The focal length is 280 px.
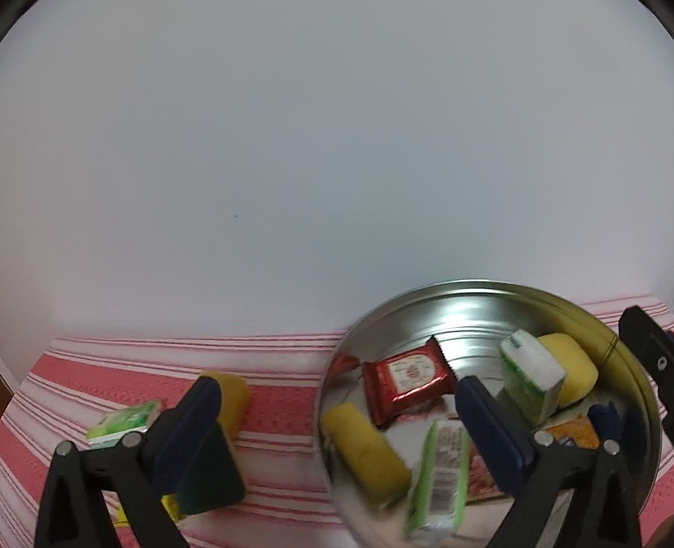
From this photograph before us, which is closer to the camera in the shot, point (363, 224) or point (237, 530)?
point (237, 530)

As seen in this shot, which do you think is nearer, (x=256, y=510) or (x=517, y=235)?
(x=256, y=510)

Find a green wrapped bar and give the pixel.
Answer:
[440, 480]

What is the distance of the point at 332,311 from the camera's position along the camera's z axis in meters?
0.302

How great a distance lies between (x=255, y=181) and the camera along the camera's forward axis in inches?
9.07

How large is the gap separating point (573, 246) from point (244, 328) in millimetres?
412

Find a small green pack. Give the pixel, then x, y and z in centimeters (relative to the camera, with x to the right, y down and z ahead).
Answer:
[124, 421], at (-18.9, 12.3, 17.0)

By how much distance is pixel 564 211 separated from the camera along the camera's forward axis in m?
0.232

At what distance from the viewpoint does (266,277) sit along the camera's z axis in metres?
0.279

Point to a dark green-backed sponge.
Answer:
(208, 471)

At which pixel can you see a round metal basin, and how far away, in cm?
(478, 301), 25.4 cm

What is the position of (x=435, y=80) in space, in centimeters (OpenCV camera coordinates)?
(7.9, -16.1, 18.2)

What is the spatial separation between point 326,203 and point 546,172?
0.732 ft

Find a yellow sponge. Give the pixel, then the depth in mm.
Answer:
(233, 397), 217 mm

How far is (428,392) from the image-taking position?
0.631 ft

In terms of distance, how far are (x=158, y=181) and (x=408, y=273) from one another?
26.8 centimetres

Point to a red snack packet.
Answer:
(405, 379)

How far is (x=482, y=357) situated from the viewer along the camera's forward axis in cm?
24.3

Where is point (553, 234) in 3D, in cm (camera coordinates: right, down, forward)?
(24.1, -5.1, 24.8)

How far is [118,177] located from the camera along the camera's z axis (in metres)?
0.221

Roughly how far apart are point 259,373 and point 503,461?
9.78 inches

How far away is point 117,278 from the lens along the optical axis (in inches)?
11.00
